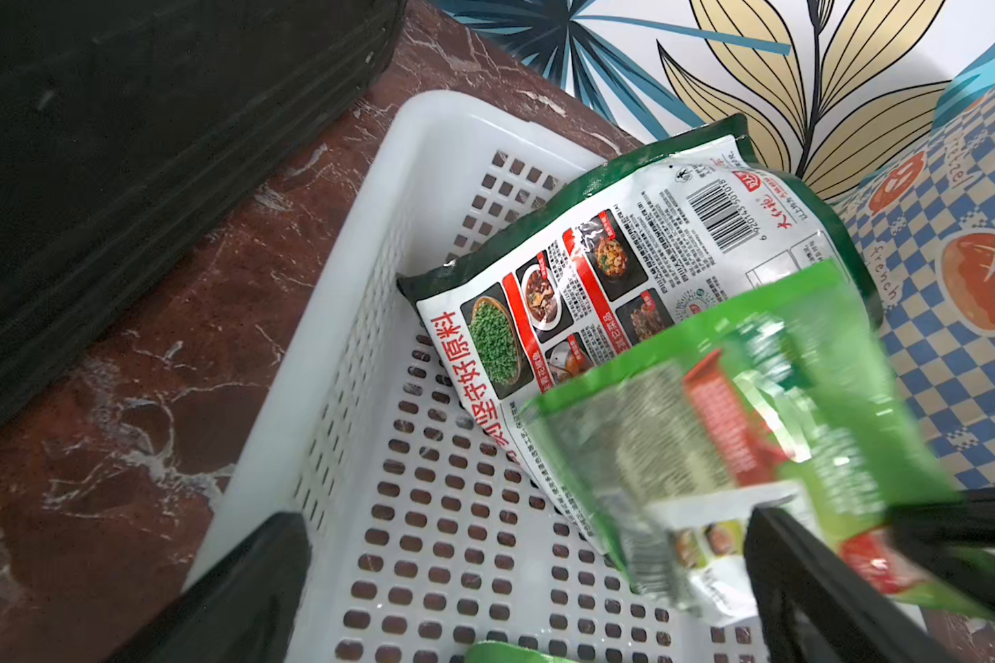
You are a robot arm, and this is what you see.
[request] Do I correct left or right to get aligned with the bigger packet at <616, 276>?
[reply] Right
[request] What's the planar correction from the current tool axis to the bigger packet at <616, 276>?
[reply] Right by 4.8 cm / down by 2.7 cm
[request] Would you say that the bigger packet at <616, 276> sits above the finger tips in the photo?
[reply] Yes
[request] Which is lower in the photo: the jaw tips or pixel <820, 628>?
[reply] Pixel <820, 628>
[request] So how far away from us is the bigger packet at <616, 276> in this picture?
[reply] 24.5 cm
